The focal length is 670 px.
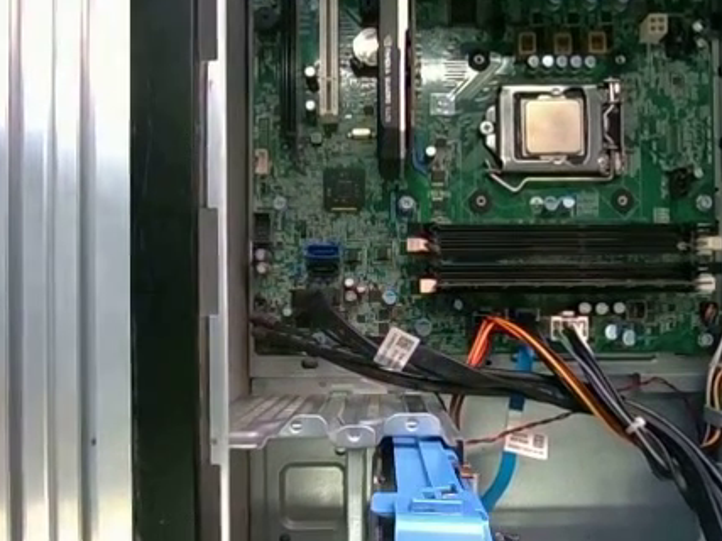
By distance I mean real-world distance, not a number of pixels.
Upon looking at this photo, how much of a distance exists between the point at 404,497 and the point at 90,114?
12.52 inches

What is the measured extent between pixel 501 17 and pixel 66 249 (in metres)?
0.265

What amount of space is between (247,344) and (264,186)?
0.271 ft

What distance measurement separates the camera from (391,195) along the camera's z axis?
1.158 ft

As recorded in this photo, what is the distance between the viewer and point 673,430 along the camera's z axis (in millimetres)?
287

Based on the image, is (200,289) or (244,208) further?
(244,208)

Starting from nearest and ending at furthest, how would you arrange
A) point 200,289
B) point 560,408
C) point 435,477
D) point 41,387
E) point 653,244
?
point 435,477
point 200,289
point 560,408
point 653,244
point 41,387

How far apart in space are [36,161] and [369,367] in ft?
0.746

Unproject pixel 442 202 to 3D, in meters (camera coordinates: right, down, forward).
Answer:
(0.042, -0.035, 0.352)

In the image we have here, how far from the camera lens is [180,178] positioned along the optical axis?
0.197 meters

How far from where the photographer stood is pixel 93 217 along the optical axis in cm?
37.5

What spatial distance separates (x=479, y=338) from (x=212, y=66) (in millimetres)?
171

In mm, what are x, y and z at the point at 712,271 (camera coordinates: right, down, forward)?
(176, 0, 329)

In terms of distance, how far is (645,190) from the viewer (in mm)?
350

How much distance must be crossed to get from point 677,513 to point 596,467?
0.052 metres

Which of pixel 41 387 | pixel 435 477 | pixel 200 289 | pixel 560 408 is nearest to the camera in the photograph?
pixel 435 477

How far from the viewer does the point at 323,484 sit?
358 mm

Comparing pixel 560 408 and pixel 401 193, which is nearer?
pixel 560 408

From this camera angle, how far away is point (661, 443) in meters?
0.284

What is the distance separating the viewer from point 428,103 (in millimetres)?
358

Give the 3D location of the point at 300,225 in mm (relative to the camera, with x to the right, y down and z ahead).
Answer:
(-31, -23, 352)

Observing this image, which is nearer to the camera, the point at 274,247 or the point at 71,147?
the point at 274,247

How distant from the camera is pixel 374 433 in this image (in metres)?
0.206
